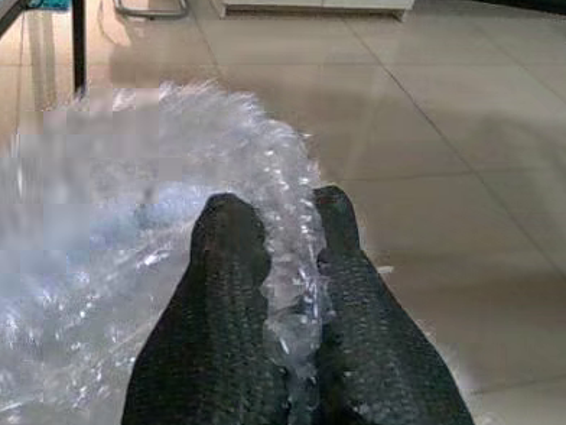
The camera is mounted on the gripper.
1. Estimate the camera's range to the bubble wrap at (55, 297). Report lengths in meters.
About 0.120 meters
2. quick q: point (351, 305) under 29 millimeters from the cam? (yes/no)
No
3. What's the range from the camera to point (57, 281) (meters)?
About 0.122 meters
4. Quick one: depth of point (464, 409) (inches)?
About 2.6 inches
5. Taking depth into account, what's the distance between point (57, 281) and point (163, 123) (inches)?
About 1.7 inches
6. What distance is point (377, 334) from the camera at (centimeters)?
About 6.7 centimeters
